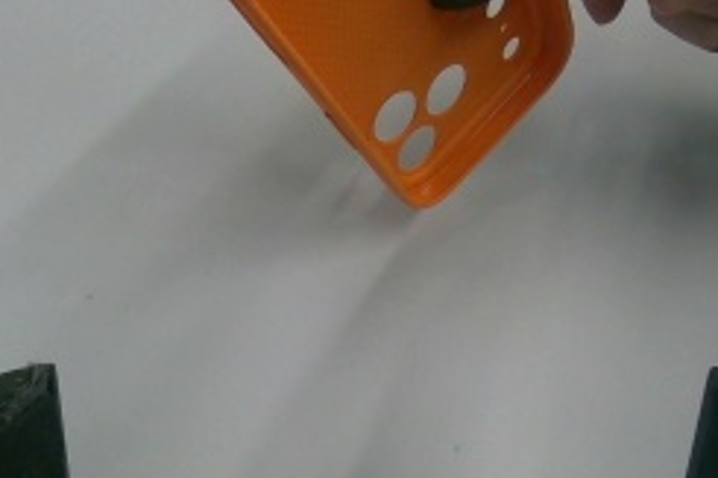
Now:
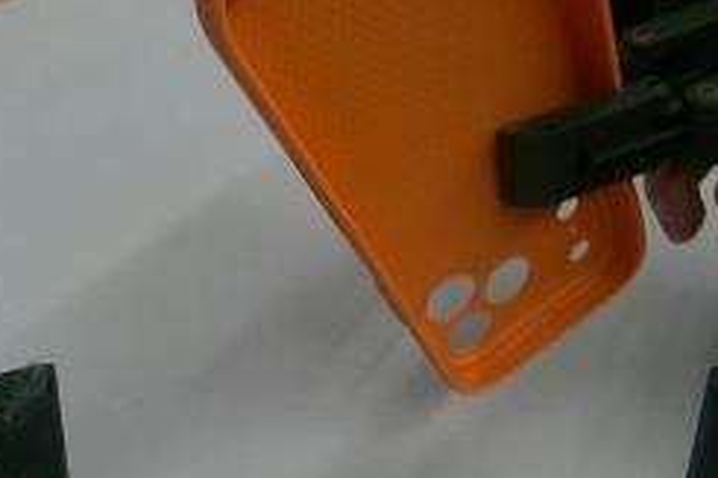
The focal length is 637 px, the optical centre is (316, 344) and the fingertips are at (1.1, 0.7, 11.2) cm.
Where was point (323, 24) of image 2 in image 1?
out of view
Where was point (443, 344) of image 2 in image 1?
[394, 164]
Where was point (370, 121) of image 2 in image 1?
out of view
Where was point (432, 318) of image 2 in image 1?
[380, 139]
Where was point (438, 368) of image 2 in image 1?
[392, 188]
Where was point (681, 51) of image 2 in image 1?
out of view
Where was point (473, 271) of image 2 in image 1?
[413, 85]
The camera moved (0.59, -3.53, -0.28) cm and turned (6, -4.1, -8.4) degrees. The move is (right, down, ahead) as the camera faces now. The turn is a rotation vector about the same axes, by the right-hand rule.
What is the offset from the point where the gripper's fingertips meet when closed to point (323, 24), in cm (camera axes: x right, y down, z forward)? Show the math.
Same point in image 1: out of view, so can't triangulate
Estimated depth ≈ 12.2 cm
Right of the camera = (x - centre x) · depth / focal length = (323 - 316) · 12.2 / 637 = 0.1 cm
Down from the camera = (y - centre y) · depth / focal length = (24 - 344) · 12.2 / 637 = -6.1 cm
From the fingertips = (right, down, depth) - fingertips = (0.1, -6.1, 12.2) - (1.1, 0.7, 11.2) = (-1.0, -6.8, 1.0) cm
If I closed now, would that point be between the fingertips? no
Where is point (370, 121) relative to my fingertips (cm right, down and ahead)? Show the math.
Same point in image 1: out of view, so can't triangulate
Estimated depth ≈ 13.7 cm
Right of the camera = (x - centre x) · depth / focal length = (370 - 316) · 13.7 / 637 = 1.2 cm
Down from the camera = (y - centre y) · depth / focal length = (121 - 344) · 13.7 / 637 = -4.8 cm
From the fingertips = (right, down, depth) - fingertips = (1.2, -4.8, 13.7) - (1.1, 0.7, 11.2) = (0.1, -5.5, 2.5) cm
If I closed now, would that point be between the fingertips? no
